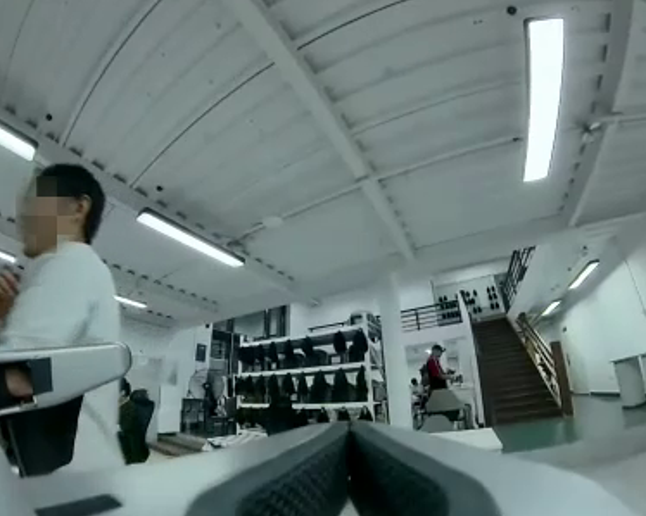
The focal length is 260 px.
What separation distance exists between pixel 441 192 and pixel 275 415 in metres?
2.910

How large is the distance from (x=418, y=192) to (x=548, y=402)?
3871 millimetres

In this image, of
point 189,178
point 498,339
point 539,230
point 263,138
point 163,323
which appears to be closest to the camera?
point 263,138

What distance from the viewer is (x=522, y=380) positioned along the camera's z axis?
3.202m

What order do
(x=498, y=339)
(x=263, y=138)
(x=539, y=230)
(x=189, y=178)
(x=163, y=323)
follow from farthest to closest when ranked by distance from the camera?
(x=163, y=323) > (x=498, y=339) > (x=539, y=230) > (x=189, y=178) > (x=263, y=138)

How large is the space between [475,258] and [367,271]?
1477 mm

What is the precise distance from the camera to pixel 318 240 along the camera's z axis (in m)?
3.240

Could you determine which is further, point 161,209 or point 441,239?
point 441,239

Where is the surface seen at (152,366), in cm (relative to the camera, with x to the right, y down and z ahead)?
(-354.9, 211.9, 464.1)

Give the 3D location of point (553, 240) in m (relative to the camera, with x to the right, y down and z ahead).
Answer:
(2.881, -0.306, 2.598)

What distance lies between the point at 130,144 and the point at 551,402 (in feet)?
20.102

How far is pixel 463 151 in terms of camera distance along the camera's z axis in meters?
1.951

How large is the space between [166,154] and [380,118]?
175.7 cm

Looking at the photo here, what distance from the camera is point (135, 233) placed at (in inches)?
115.93

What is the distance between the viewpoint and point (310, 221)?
2915mm

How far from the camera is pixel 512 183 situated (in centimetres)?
223.4

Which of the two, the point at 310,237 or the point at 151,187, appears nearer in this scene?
the point at 151,187

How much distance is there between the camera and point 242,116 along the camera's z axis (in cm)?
181.4

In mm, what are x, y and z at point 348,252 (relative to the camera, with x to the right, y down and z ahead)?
(332, -71, 3479)

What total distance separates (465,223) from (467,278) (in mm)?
2100

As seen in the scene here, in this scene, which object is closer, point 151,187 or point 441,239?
point 151,187

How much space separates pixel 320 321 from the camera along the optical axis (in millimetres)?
5119

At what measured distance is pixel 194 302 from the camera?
4.643m
